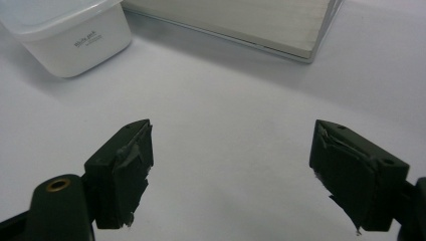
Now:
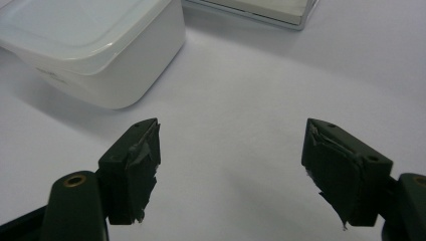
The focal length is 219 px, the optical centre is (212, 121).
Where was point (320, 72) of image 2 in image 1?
[329, 105]
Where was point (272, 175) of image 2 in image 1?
[285, 207]
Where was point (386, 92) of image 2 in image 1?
[394, 127]
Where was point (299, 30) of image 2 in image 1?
[309, 63]
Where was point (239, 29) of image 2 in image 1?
[251, 61]
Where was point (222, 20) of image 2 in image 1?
[235, 52]
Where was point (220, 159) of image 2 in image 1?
[234, 189]
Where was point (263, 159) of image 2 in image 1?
[276, 191]
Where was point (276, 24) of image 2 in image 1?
[286, 57]
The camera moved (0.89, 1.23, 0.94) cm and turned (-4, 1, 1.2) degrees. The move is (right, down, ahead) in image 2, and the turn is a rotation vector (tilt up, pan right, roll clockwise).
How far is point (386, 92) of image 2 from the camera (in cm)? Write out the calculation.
Same point in image 1: (394, 127)
Lens distortion: small
Without the rotation = (394, 127) rotated by (4, -1, -1.2) degrees = (388, 108)
Disparity in y = 108 - 92 = 16 px
Pixels from centre = 108 - 121 = -13 px
Depth = (focal length * move down - pixels from centre * move ahead) / disparity = (219 * 1.23 - (-13) * 0.94) / 16 = (269.37 - (-12.22)) / 16 = 281.59 / 16 = 17.6 cm
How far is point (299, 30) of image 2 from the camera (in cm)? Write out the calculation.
Same point in image 1: (309, 63)
Lens distortion: small
Without the rotation = (309, 63) rotated by (4, -1, -1.2) degrees = (305, 45)
Disparity in y = 45 - 30 = 15 px
Pixels from centre = 45 - 121 = -76 px
Depth = (focal length * move down - pixels from centre * move ahead) / disparity = (219 * 1.23 - (-76) * 0.94) / 15 = (269.37 - (-71.44)) / 15 = 340.81 / 15 = 22.7 cm
